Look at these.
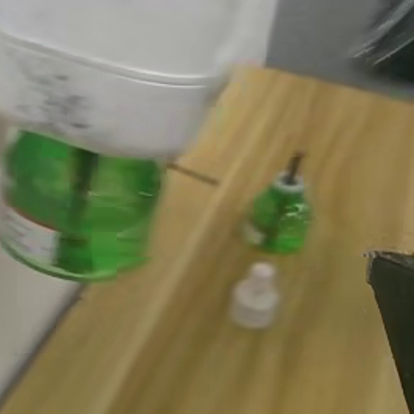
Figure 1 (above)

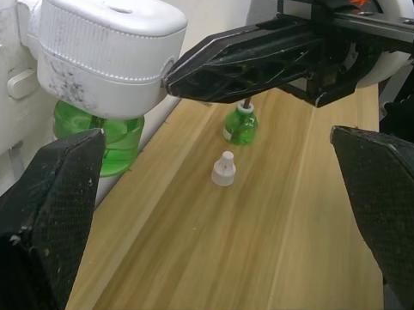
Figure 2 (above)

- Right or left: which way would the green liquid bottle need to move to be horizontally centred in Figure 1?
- Left.
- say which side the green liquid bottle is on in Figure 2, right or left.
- Left.
